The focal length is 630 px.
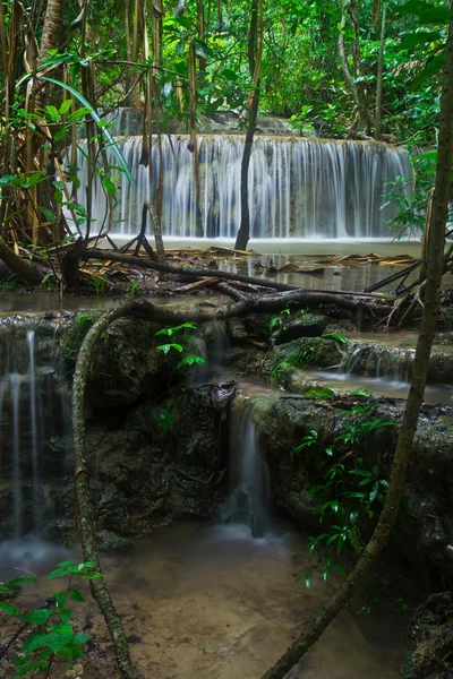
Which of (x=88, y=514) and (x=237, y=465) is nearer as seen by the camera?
(x=88, y=514)

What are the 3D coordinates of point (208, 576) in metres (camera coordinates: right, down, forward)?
(-0.10, 1.30, 3.49)

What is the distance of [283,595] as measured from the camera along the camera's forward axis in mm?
3291

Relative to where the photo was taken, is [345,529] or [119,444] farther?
[119,444]

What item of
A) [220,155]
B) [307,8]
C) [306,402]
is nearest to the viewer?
[306,402]

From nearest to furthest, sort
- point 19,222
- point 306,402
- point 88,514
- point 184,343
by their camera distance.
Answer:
1. point 88,514
2. point 306,402
3. point 184,343
4. point 19,222

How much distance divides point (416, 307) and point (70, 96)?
297cm

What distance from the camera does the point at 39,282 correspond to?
558cm

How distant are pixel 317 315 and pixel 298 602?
236 centimetres

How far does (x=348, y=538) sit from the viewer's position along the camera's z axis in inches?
125

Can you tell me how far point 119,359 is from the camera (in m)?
4.09

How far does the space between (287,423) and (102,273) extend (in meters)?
2.72

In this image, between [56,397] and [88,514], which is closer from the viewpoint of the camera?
[88,514]

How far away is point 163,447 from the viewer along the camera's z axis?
14.1 feet

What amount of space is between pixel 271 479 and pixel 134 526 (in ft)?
2.97

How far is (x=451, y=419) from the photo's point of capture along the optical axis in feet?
10.1

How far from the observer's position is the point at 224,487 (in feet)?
13.8

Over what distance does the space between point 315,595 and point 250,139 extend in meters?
6.79

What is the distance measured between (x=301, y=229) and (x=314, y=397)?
9.90 metres

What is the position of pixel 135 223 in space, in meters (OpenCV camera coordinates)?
(-1.82, -2.32, 12.68)

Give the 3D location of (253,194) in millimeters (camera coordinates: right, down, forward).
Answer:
(541, -2956, 12883)

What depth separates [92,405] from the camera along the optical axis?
4.27 m

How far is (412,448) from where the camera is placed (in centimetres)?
295
